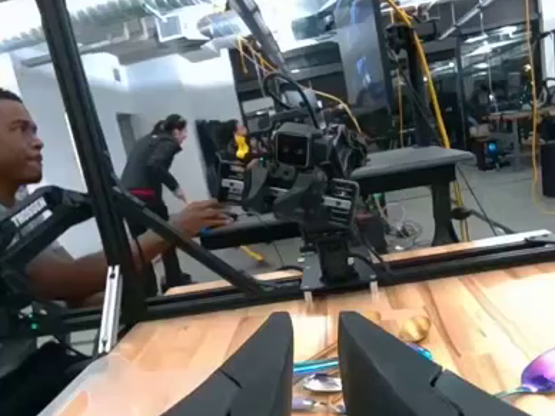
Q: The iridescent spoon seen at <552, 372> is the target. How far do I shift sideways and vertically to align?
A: right by 9.3 in / down by 7.6 in
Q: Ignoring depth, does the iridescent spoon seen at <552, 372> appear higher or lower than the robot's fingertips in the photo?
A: lower
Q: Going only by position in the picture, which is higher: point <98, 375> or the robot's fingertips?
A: the robot's fingertips
